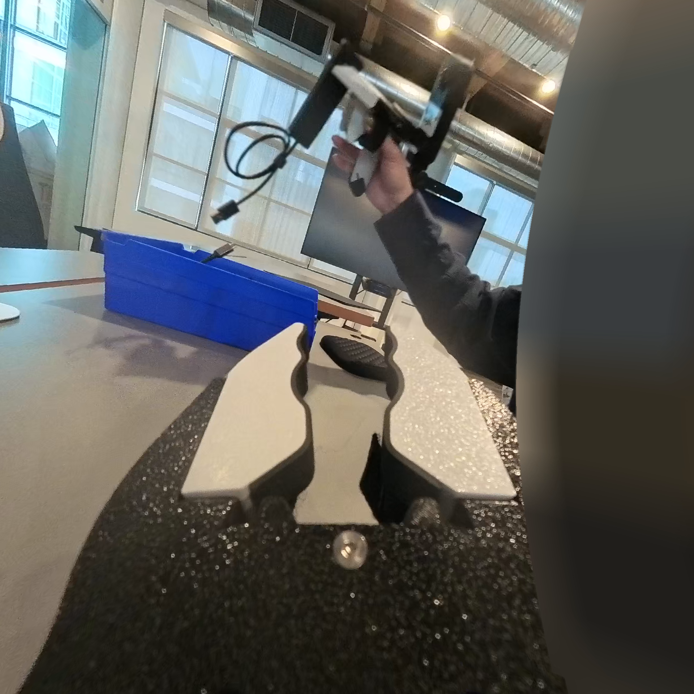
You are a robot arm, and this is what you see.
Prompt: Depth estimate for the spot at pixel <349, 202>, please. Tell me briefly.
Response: In this image, the depth of the spot at pixel <349, 202> is roughly 2.74 meters.

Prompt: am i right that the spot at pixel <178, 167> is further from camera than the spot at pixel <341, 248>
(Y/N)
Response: Y.

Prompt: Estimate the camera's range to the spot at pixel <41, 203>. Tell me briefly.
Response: The spot at pixel <41, 203> has a depth from the camera of 3.07 meters.

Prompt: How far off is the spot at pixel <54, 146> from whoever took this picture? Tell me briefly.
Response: From where the picture was taken, the spot at pixel <54, 146> is about 3.08 meters away.

